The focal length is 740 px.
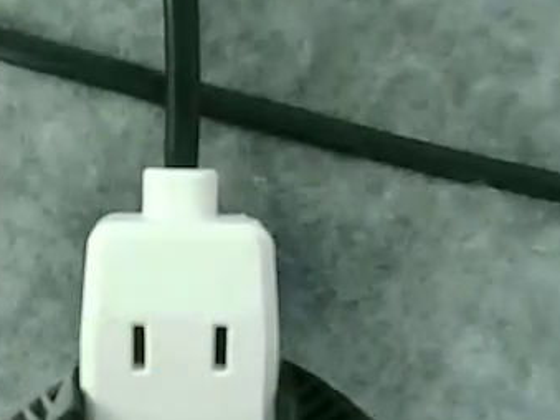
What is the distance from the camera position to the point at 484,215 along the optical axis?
14.3cm

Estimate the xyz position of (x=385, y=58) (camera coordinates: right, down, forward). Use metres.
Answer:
(0.018, -0.026, 0.135)

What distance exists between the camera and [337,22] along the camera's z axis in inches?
5.21

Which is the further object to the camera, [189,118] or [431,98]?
[431,98]

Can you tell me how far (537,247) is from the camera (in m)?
0.146

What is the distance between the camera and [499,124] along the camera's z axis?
141 mm

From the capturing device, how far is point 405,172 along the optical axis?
0.139 metres

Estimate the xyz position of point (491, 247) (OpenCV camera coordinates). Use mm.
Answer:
(39, 7, 144)

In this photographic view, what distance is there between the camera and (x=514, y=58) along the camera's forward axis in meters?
0.140

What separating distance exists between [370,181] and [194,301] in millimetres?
46

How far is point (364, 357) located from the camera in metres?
0.142

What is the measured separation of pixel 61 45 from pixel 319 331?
0.069 meters

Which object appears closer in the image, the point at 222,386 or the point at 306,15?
the point at 222,386

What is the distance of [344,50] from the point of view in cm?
13.3

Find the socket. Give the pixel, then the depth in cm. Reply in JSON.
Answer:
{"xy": [175, 379], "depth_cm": 10.6}

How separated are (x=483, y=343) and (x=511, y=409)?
15 mm

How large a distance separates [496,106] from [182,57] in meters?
0.060
